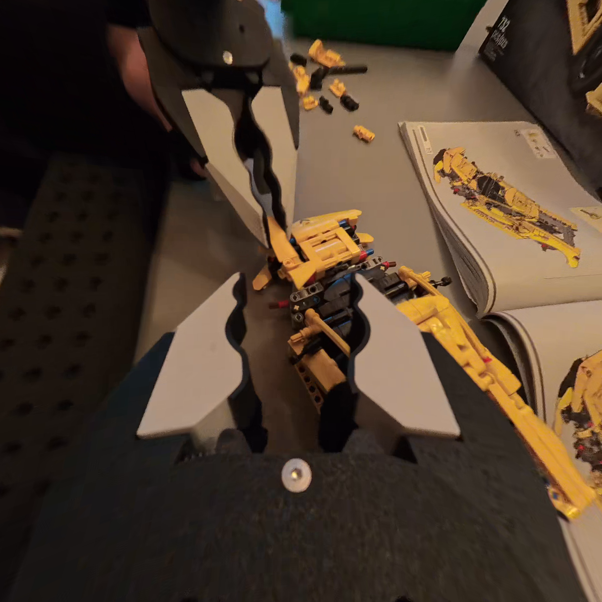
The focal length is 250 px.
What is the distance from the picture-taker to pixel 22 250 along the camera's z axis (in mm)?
195

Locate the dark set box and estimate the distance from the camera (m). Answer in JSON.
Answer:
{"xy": [537, 65], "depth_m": 0.336}

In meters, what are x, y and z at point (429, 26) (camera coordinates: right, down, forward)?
(0.190, -0.407, 0.375)

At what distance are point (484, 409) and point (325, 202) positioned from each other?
24.2cm

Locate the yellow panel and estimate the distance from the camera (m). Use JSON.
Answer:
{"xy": [280, 247], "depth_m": 0.178}

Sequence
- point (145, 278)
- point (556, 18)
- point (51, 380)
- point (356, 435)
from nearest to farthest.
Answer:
point (356, 435), point (51, 380), point (145, 278), point (556, 18)

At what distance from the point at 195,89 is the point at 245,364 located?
17.0 cm

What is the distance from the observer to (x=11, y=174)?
213mm

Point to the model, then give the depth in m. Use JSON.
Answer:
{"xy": [325, 247], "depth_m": 0.196}

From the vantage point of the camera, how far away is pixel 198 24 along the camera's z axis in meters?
0.147

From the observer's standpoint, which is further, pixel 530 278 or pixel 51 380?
pixel 530 278

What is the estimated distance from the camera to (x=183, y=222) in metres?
0.242

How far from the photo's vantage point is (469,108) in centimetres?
35.0

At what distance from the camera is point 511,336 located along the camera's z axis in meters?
0.202

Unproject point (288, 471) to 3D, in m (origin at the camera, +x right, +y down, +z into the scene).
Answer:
(-0.003, 0.035, 0.051)

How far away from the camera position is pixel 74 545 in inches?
1.73

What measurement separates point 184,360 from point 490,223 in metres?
0.302

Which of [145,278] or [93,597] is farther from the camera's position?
[145,278]

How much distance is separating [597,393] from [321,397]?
0.204 metres

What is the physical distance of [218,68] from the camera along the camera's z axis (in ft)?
0.508
